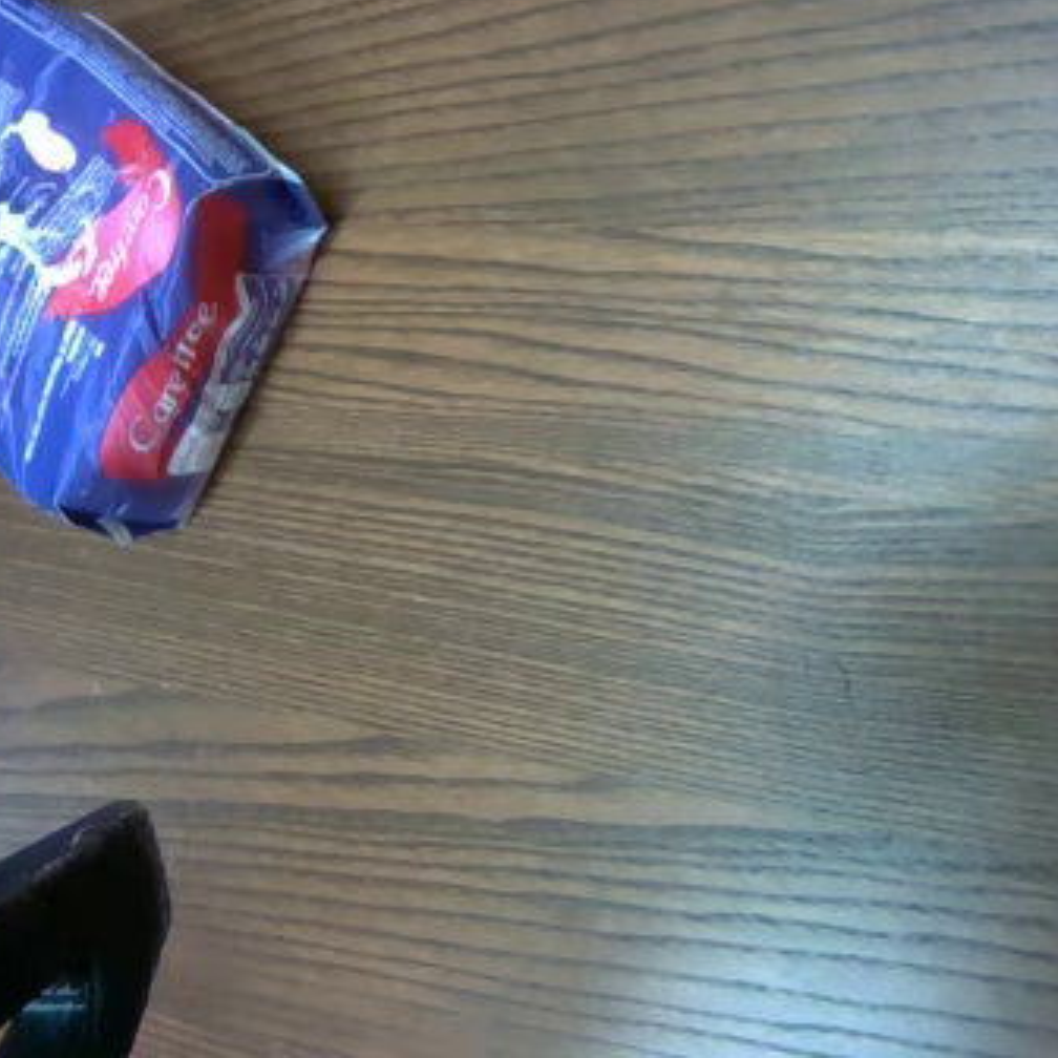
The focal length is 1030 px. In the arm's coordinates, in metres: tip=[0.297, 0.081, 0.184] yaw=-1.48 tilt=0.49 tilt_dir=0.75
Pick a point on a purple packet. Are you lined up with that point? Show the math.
Purple packet: pixel (105, 234)
Spot straight below the gripper: (876, 582)
Error right in the picture: about -0.209 m
Error up in the picture: about 0.095 m
Picture right, in the arm's axes = (cos(yaw), sin(yaw)) = (cos(-1.48), sin(-1.48)) = (0.091, -0.996)
Picture up, in the arm's axes = (-sin(yaw), cos(yaw)) = (0.996, 0.091)
Move = error right * picture right + error up * picture up = -0.209 * (0.091, -0.996) + 0.095 * (0.996, 0.091) = (0.076, 0.217) m
New position = tip + move = (0.297, 0.081) + (0.076, 0.217) = (0.373, 0.298) m
Distance to move = sqrt(0.076^2 + 0.217^2) = 0.230 m
Lined up (within 0.02 m)? 0.230 >= 0.02, so no
